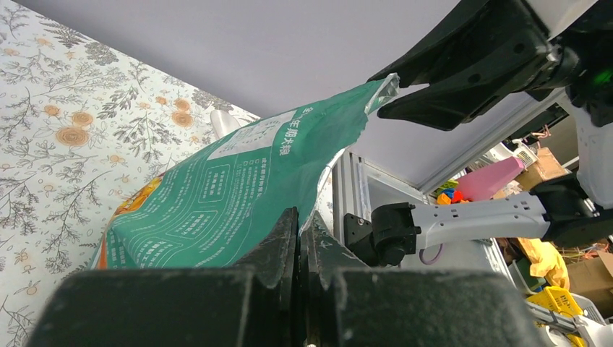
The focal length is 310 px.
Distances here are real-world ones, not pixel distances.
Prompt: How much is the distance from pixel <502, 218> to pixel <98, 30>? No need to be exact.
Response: 801 millimeters

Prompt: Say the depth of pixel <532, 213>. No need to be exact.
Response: 447 millimeters

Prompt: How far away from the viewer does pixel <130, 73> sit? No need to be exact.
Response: 598 millimeters

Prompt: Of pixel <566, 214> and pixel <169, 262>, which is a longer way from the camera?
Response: pixel <566, 214>

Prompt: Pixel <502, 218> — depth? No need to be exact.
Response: 455 millimeters

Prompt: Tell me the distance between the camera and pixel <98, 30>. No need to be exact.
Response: 609 millimeters

